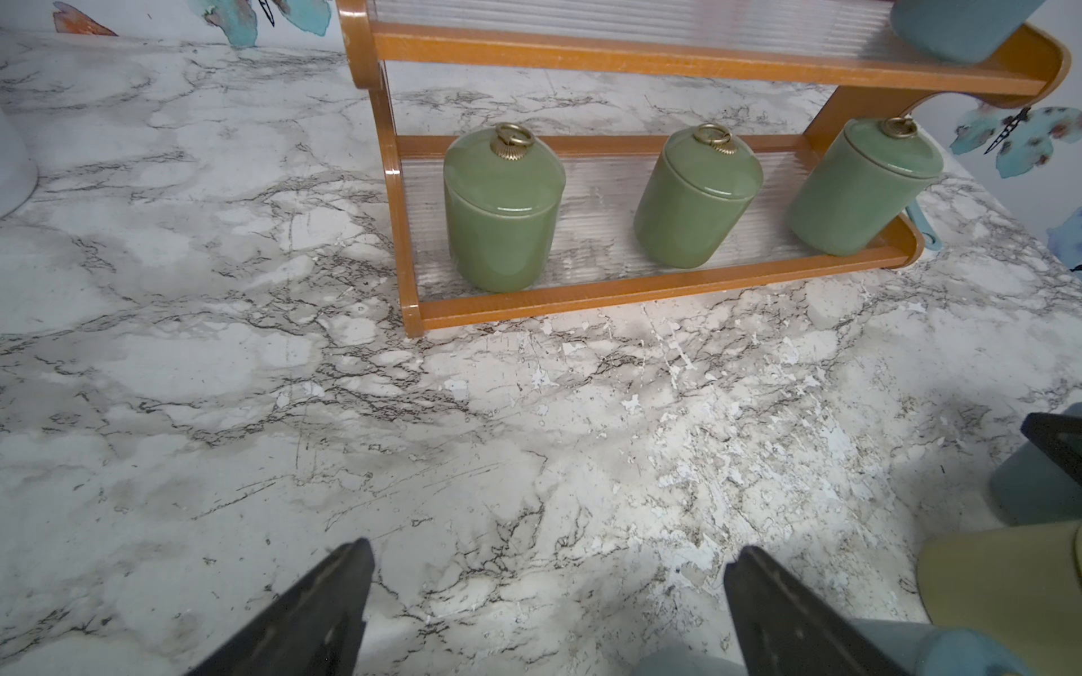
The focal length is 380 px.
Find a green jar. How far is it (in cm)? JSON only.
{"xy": [505, 179], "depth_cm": 21.5}
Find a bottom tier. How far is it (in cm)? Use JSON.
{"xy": [599, 271], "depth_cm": 32.4}
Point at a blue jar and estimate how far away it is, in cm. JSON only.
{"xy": [956, 29], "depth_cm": 25.6}
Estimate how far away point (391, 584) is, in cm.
20.0
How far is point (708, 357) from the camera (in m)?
0.30
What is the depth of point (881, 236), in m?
0.39
